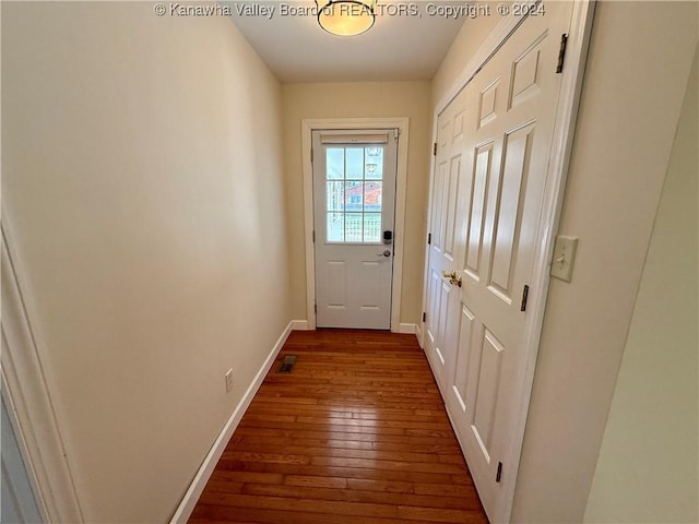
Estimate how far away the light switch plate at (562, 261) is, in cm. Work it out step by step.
Edge pixels: (567, 236), (560, 280)
Real span ≈ 12.6 cm
Span in the image = √((567 − 560)² + (280 − 236)²) = 45 px
Focal length ≈ 270 px
Depth = focal length × real span ÷ span in the image = 270 × 12.6 ÷ 45 = 75.6 cm
